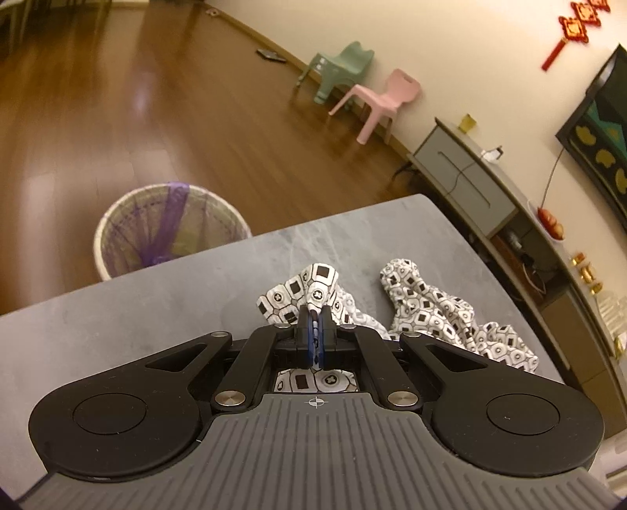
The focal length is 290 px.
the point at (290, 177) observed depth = 1.140 metres
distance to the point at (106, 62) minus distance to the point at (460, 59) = -0.308 metres
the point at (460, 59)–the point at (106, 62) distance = 2.105 metres
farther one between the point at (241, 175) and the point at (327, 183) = the point at (327, 183)
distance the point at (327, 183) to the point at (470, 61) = 1.233 metres
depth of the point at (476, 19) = 1.199 metres
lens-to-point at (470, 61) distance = 1.344 metres
